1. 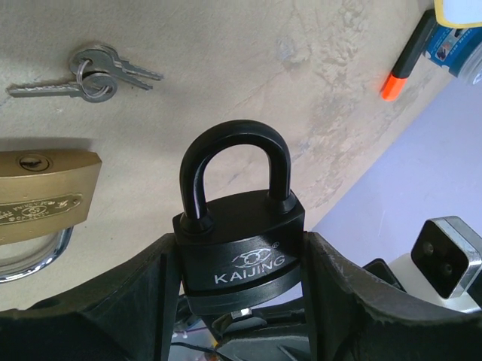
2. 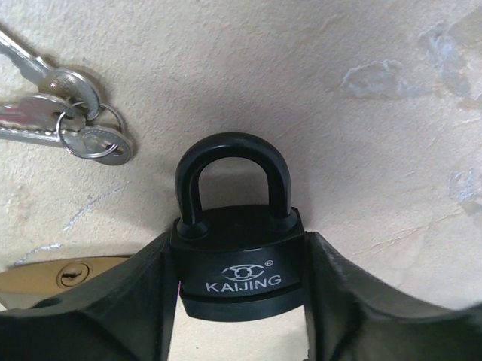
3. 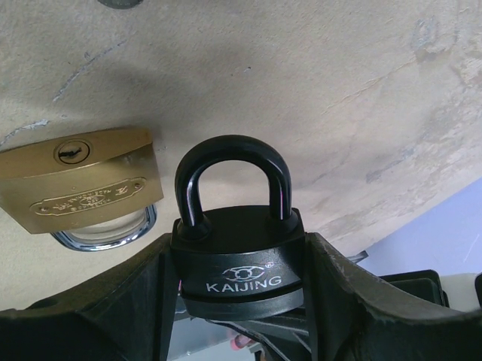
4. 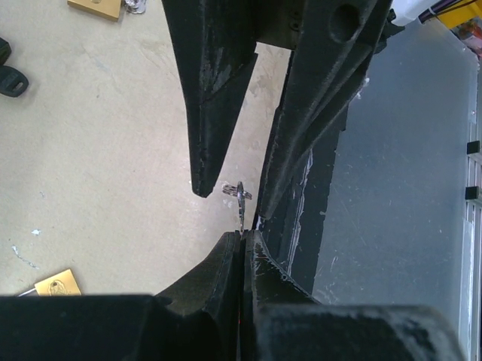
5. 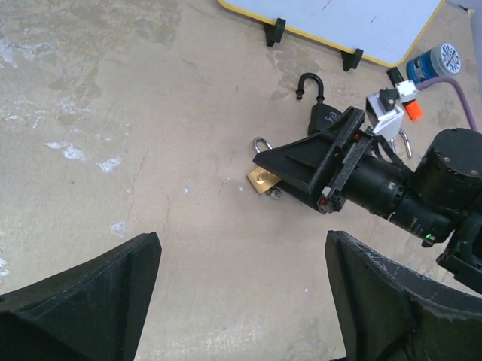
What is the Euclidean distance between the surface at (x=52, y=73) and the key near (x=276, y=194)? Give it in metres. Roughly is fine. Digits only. 0.29
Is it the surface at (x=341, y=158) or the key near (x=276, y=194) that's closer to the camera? surface at (x=341, y=158)
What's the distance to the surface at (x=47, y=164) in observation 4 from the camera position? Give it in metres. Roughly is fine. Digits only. 0.33
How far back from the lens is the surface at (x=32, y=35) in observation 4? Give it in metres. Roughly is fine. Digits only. 0.34
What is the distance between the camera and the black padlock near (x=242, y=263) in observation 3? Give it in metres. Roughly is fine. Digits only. 0.12
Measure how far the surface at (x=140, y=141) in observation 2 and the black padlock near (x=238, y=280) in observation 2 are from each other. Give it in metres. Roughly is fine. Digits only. 0.06
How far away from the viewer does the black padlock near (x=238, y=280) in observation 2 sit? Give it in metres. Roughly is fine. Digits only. 0.12
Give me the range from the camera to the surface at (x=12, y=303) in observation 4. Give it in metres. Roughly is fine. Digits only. 0.03
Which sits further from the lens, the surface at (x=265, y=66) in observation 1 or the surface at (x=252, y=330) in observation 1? surface at (x=265, y=66) in observation 1
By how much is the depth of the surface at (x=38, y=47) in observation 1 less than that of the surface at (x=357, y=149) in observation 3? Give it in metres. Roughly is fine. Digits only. 0.12
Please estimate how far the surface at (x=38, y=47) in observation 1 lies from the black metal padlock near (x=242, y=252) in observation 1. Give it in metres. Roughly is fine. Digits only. 0.12
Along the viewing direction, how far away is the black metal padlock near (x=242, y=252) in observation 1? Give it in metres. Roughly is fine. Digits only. 0.12
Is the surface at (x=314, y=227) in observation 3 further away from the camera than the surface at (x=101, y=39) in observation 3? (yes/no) Yes
